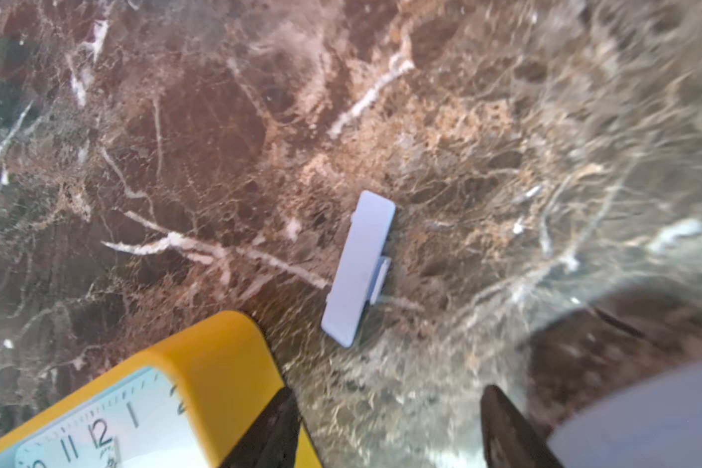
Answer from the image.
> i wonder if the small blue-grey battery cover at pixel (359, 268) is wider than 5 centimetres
no
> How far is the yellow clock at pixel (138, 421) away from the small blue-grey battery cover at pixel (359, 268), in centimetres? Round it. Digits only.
10
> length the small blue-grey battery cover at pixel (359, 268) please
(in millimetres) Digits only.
61
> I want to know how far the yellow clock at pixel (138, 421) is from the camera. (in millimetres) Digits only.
124
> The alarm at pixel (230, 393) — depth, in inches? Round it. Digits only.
5
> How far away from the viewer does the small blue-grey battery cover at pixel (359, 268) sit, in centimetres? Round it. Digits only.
14
